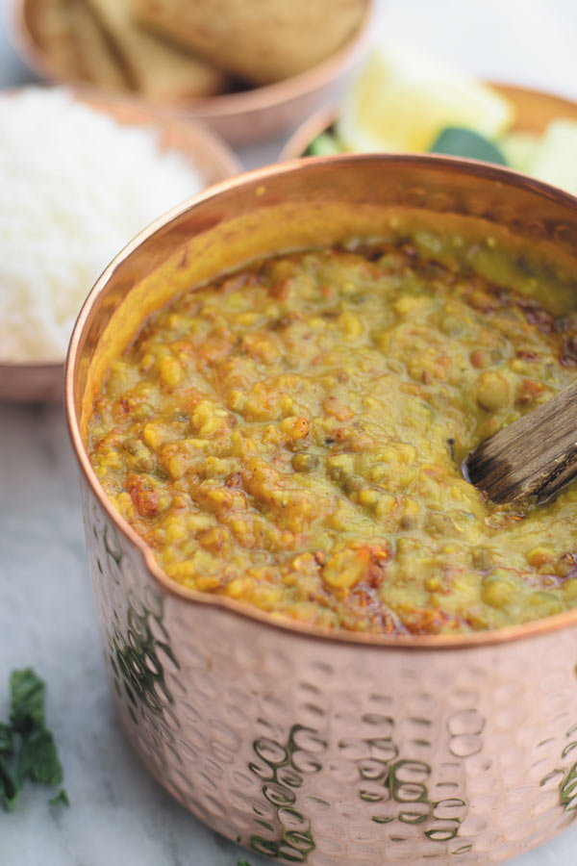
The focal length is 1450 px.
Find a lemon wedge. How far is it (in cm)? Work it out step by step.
Location: (415, 103)
Edges: (342, 105), (508, 103)
Span in the image = √((508 − 342)² + (105 − 103)²) = 166 px
True span ≈ 5.8 cm
Depth = focal length × true span ÷ span in the image = 1450 × 5.8 ÷ 166 = 50.7 cm
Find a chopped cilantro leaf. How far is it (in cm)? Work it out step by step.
Location: (27, 700)
Edges: (25, 668), (28, 730)
Span in the image = √((28 − 25)² + (730 − 668)²) = 62 px
True span ≈ 1.8 cm
Depth = focal length × true span ÷ span in the image = 1450 × 1.8 ÷ 62 = 42.1 cm
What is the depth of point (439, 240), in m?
0.41
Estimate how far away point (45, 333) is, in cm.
46.8
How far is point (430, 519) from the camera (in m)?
0.36
